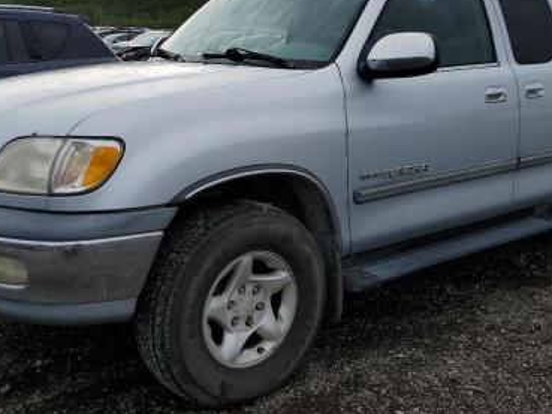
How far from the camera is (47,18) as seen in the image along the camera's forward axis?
747 centimetres

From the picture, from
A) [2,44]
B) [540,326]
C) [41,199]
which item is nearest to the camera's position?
[41,199]

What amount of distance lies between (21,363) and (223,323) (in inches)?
42.6

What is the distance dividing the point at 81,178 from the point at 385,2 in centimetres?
171

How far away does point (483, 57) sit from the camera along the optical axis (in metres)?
3.86

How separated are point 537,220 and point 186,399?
2467mm

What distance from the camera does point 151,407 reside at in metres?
3.02

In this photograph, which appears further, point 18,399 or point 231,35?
point 231,35

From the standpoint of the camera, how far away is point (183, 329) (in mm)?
2728

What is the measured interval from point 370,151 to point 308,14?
80 cm

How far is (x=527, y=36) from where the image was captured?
13.5 ft

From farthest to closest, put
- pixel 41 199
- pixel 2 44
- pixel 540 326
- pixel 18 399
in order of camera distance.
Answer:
pixel 2 44
pixel 540 326
pixel 18 399
pixel 41 199

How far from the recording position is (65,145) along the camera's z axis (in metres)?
2.59

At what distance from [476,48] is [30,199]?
241 centimetres

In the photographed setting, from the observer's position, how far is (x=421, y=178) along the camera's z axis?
3478 mm

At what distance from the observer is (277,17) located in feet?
12.0

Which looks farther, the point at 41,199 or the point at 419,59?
the point at 419,59

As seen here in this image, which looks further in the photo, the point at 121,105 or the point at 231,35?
the point at 231,35

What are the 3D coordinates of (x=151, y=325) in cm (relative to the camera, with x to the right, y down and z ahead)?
(-45, 43, 273)

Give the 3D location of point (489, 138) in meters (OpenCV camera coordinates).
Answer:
(1.10, -0.35, 3.76)

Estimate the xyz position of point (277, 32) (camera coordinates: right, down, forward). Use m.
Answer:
(0.01, -0.85, 3.57)

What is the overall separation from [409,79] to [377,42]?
1.05ft

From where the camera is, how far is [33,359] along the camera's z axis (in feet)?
11.3
